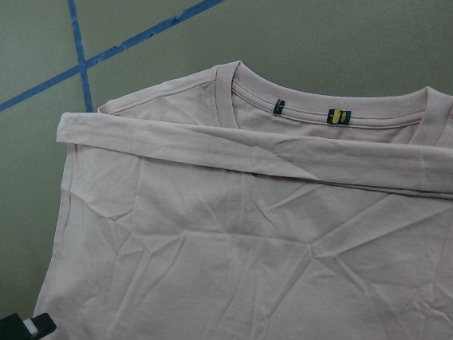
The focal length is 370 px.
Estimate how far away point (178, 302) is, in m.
0.359
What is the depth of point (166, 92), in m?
0.372
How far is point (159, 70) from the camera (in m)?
0.379
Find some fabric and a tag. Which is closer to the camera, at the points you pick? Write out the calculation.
Fabric: pixel (241, 243), depth ≈ 33.4 cm
Tag: pixel (336, 117), depth ≈ 30.3 cm
Comparison: 30.3 < 33.4
Closer to the camera: tag
